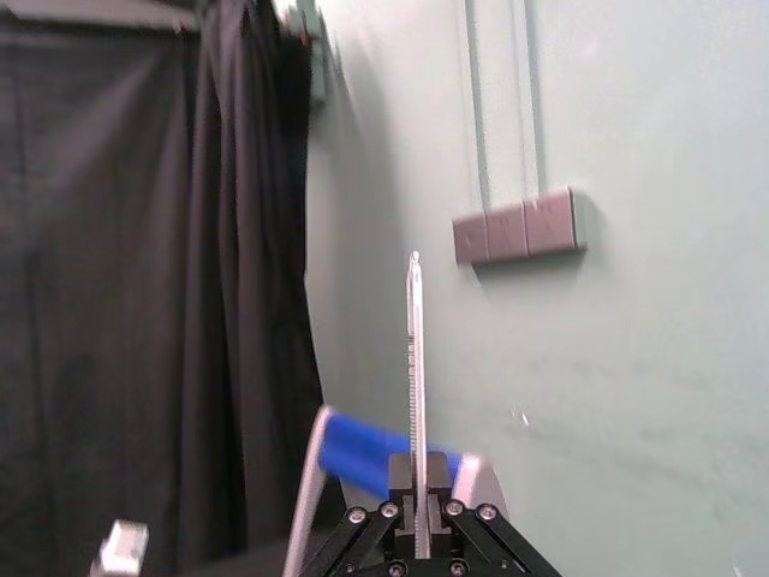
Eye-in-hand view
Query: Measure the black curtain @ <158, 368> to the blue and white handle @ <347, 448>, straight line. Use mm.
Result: 751 millimeters
